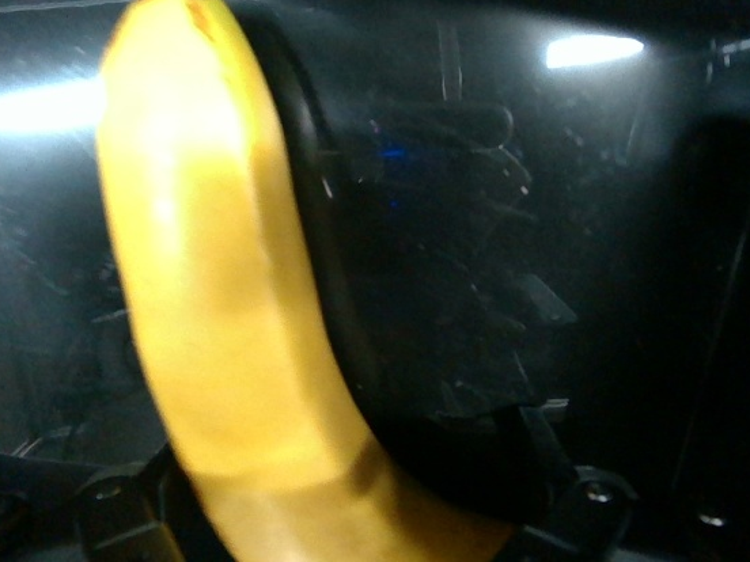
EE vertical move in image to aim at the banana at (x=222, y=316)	up
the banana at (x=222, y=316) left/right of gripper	left
